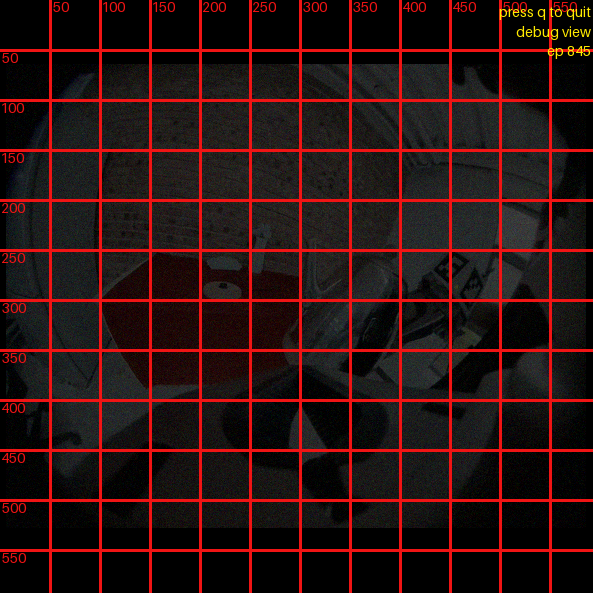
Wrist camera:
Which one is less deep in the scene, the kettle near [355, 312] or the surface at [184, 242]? The kettle near [355, 312].
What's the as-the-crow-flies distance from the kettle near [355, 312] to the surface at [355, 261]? About 7.2 cm.
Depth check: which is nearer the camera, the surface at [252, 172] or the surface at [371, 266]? The surface at [371, 266].
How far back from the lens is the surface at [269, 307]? About 56.0 cm.
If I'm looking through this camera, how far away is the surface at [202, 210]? About 67.3 cm.
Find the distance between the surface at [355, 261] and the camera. About 17.3 cm.
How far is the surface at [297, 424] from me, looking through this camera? About 61.8 cm.
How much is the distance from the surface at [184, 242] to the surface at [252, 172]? About 64.1 cm.
